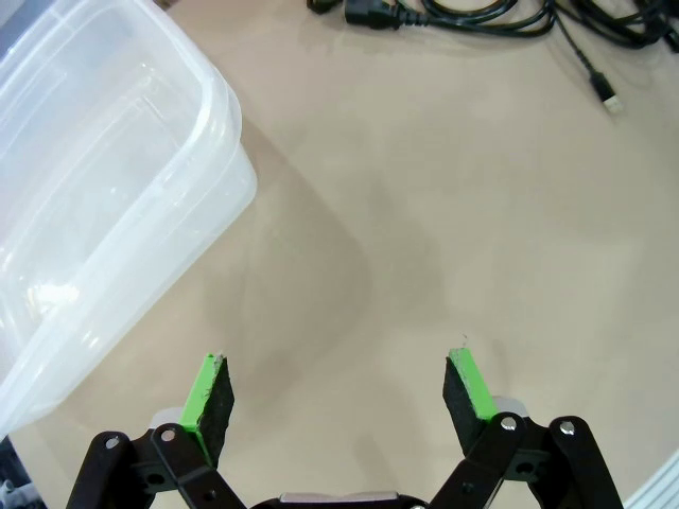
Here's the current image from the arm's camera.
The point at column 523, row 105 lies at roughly 24.6 cm from the camera.
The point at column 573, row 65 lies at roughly 24.4 cm from the camera.
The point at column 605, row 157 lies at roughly 23.4 cm from the camera.
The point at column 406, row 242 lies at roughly 24.6 cm from the camera.
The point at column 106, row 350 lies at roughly 25.0 cm from the camera.
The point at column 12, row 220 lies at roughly 26.9 cm from the camera.
